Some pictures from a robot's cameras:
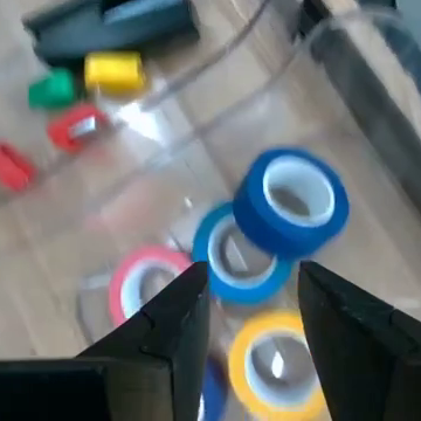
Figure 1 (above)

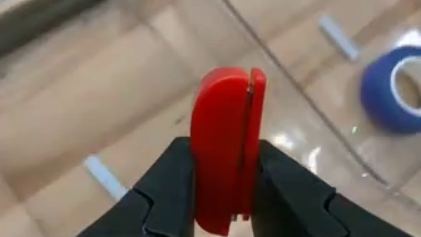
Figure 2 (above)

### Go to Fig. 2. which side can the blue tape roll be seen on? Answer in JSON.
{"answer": "right"}

